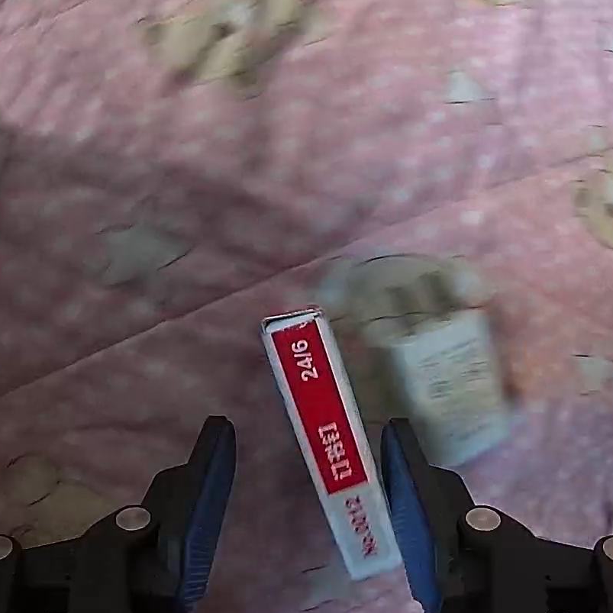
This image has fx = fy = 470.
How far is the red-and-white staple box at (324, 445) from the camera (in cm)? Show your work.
Physical span ~ 1.5 cm
Edge pixels: (301, 453), (364, 432)
Span in the image = sqrt((364 - 301)**2 + (453 - 432)**2) = 66 px
Distance from the camera = focal length * physical span / span in the image = 470 * 1.5 / 66 = 10.7 cm
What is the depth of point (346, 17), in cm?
15.0
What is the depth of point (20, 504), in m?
0.116
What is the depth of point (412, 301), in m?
0.150
